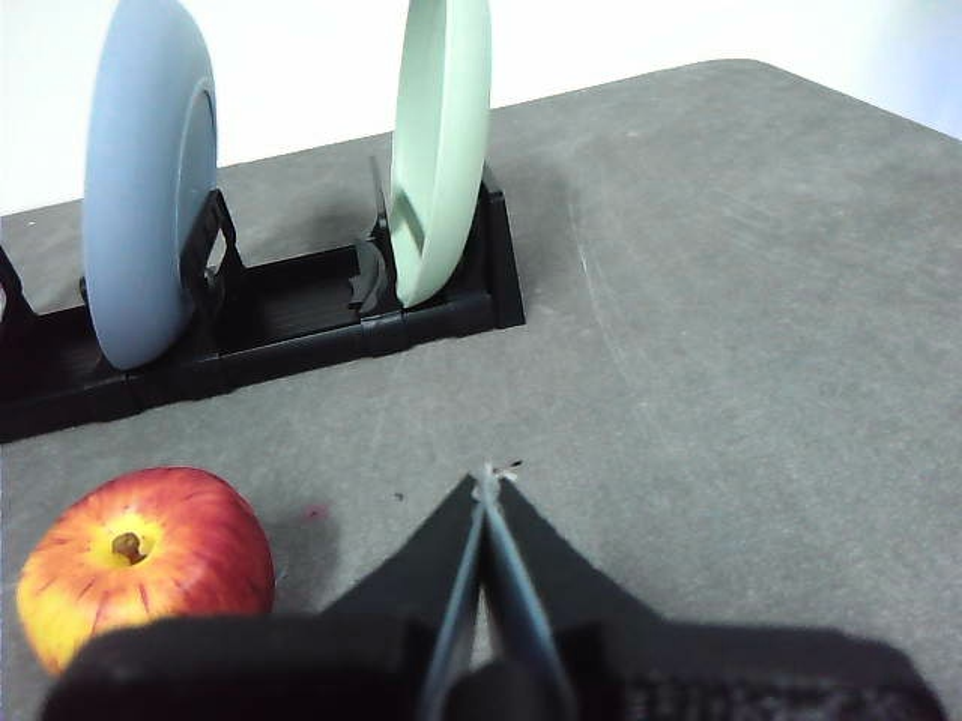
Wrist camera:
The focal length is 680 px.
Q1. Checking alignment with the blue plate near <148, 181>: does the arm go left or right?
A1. left

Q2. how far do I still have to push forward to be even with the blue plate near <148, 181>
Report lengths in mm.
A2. about 178 millimeters

